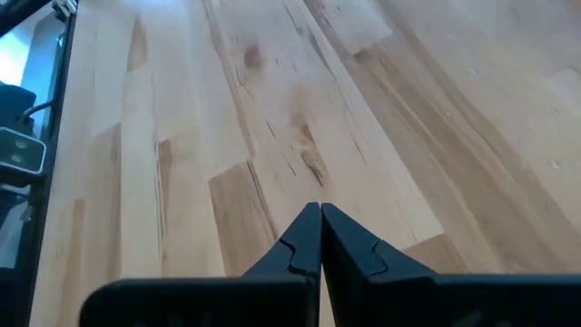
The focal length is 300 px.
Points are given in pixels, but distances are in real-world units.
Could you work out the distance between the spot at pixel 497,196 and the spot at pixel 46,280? Roughly 343 mm in a straight line.
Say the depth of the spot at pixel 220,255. Close to 198 mm.
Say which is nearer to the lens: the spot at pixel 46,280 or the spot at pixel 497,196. The spot at pixel 497,196 is closer.
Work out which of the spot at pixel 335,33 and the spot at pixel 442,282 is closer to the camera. Going with the spot at pixel 442,282.
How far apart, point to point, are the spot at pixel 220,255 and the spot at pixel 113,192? I get 137 mm.
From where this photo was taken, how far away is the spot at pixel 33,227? Roughly 283 mm from the viewpoint.
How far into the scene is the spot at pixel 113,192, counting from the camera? About 265 mm from the camera.
